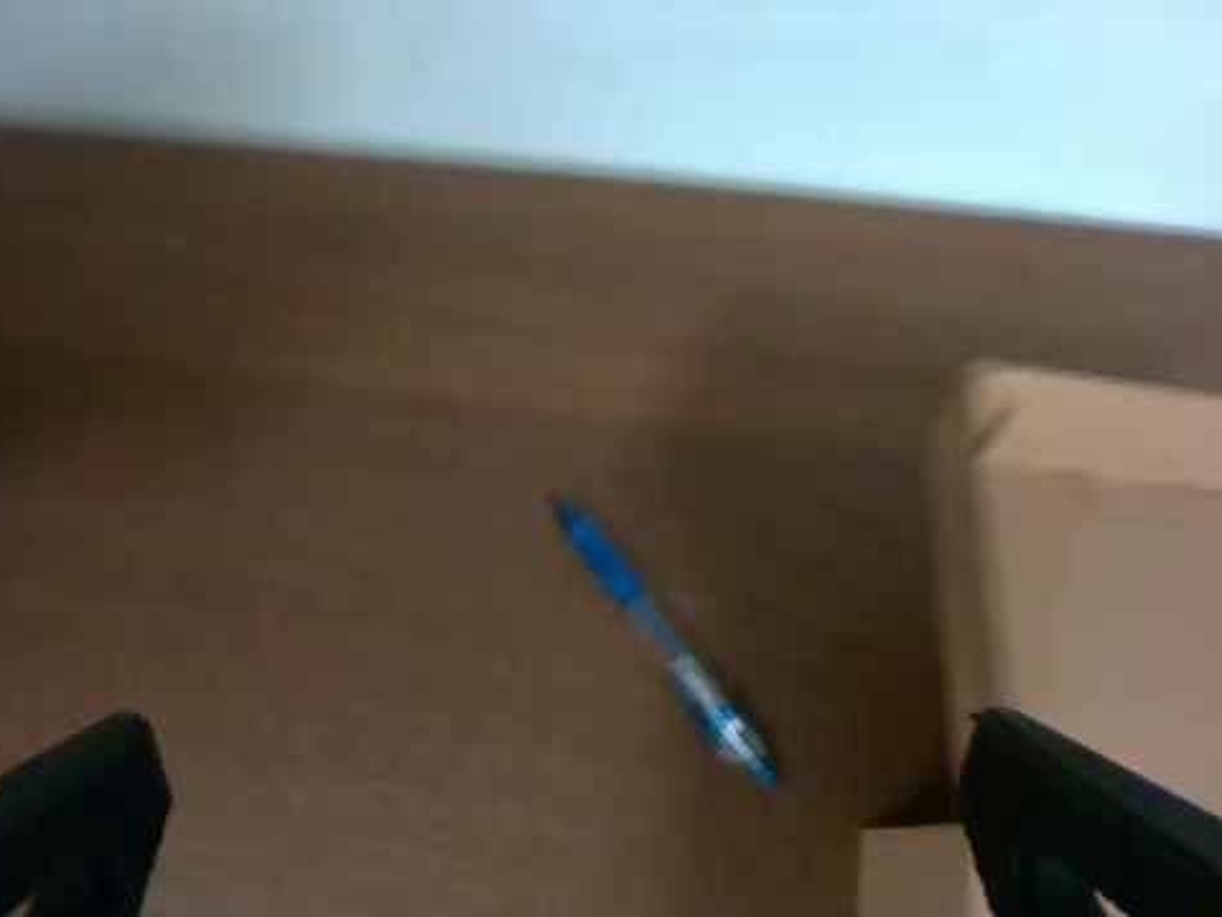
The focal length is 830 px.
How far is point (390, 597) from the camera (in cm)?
35.9
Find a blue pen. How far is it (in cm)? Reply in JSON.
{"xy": [716, 717], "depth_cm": 32.7}
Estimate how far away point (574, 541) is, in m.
0.364
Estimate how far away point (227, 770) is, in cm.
33.0
